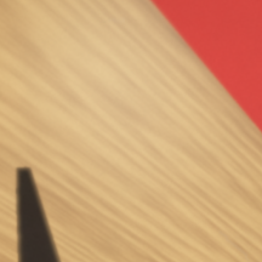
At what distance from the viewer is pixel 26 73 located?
0.129m

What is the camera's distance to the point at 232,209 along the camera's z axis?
0.169m

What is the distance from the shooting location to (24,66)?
12.8cm

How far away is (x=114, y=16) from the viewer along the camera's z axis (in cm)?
12.5

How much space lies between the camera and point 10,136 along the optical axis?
0.138 metres
